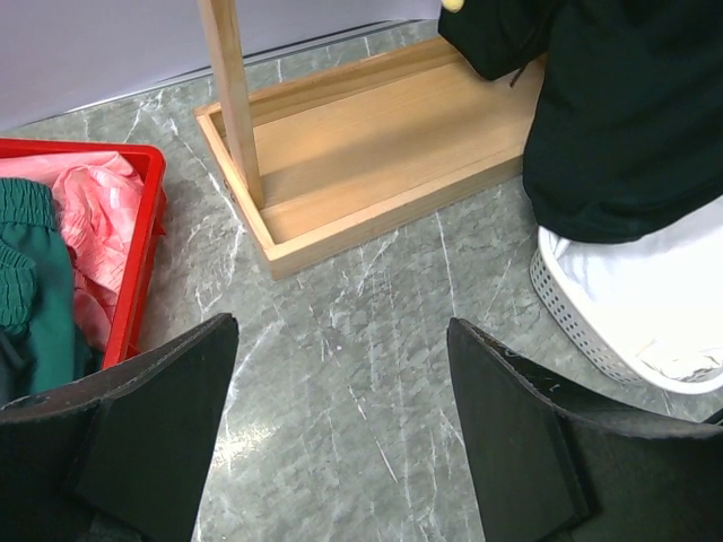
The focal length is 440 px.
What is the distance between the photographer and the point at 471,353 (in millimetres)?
118

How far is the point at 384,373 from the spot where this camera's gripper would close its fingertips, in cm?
34.6

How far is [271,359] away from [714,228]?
1.790 feet

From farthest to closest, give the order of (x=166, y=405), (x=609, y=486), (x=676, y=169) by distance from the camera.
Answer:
(x=676, y=169)
(x=166, y=405)
(x=609, y=486)

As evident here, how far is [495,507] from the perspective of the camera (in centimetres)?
9.7

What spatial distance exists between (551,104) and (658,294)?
240mm

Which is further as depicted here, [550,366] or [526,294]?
[526,294]

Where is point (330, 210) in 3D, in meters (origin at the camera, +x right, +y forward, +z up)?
(-0.037, 0.557, 0.079)

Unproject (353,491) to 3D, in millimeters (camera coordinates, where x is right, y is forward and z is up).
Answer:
(-7, 428, -212)

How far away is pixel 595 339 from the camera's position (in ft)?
1.499

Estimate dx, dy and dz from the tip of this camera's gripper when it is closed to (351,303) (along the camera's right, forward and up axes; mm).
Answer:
(-3, 363, -16)

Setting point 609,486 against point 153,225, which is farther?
point 153,225

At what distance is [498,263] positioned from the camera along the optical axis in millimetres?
554

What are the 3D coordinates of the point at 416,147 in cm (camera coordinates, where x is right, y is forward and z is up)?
(7.8, 61.4, 17.6)

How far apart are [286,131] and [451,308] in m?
0.325

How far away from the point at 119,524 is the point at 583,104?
49.5 centimetres

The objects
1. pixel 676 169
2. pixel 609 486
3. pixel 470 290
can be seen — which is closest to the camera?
pixel 609 486

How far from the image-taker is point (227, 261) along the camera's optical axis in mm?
520

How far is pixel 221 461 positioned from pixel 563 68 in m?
0.524

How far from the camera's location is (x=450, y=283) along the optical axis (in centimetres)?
53.6

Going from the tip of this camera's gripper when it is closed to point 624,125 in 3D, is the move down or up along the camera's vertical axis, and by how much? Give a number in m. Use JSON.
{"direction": "up", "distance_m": 0.158}

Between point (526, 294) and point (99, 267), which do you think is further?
point (526, 294)

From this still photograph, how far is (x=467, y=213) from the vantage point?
0.582 meters

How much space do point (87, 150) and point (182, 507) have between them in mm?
479

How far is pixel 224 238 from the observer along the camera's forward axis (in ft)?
1.744

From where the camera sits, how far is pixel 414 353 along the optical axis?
1.619 feet

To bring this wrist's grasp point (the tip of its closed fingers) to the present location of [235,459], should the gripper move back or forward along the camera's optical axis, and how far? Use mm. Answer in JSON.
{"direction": "forward", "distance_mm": 281}
